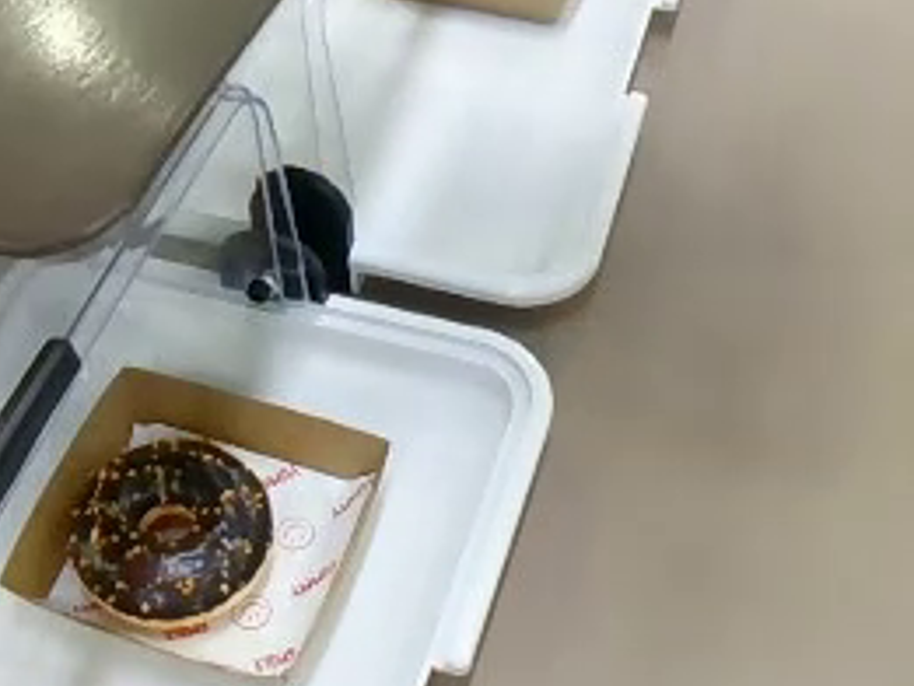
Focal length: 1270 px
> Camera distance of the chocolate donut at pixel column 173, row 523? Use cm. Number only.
55.7
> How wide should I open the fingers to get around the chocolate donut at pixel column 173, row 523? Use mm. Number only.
90
